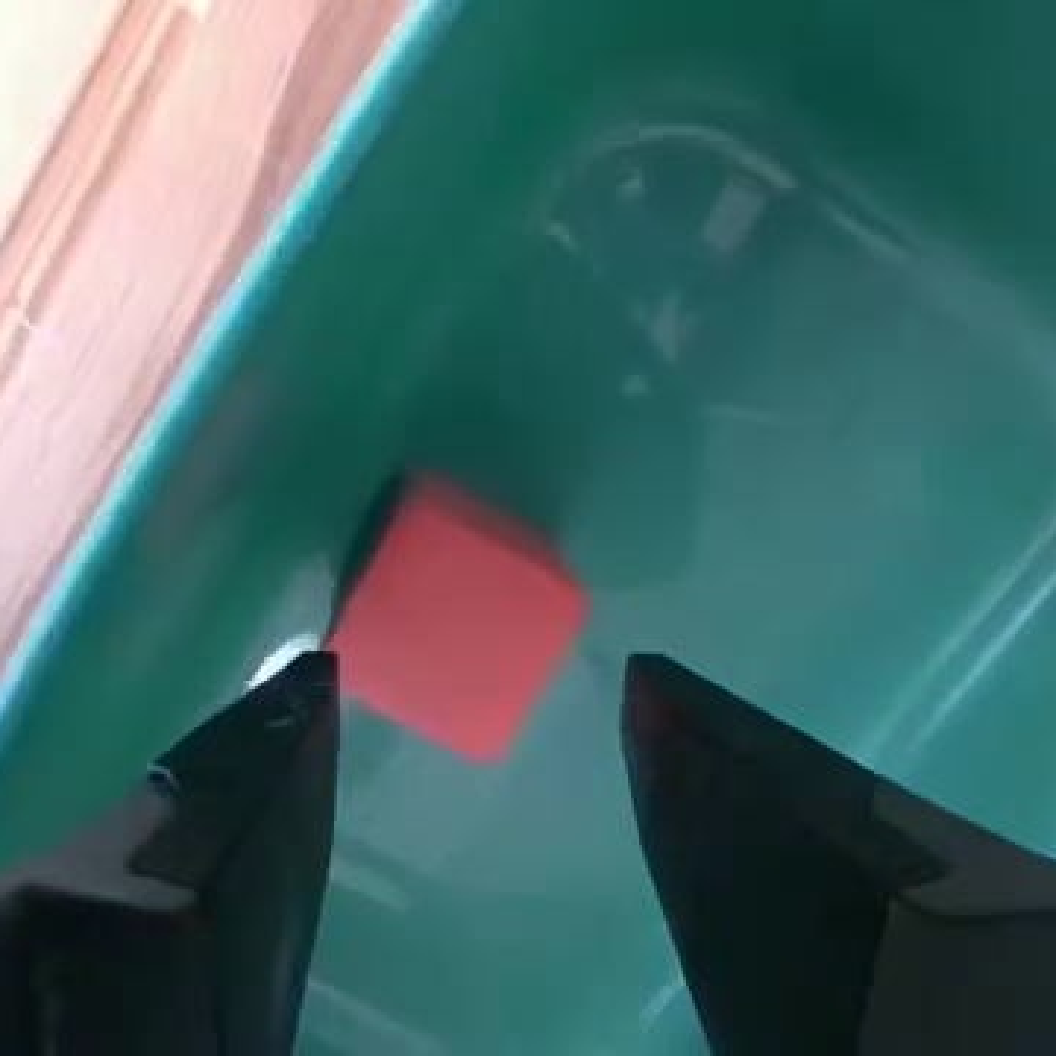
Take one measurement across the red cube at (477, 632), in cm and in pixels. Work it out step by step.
True span ≈ 3.1 cm
Endpoints: (365, 572), (554, 673)
Apparent span = √((554 − 365)² + (673 − 572)²) = 214 px
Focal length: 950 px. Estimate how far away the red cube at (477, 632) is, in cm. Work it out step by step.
Distance = focal length × true span / apparent span = 950 × 3.1 / 214 = 13.8 cm
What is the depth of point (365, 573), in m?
0.13
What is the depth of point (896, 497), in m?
0.16
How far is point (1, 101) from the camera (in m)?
0.14
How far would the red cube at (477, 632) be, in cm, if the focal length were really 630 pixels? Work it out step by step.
Distance = focal length × true span / apparent span = 630 × 3.1 / 214 = 9.1 cm
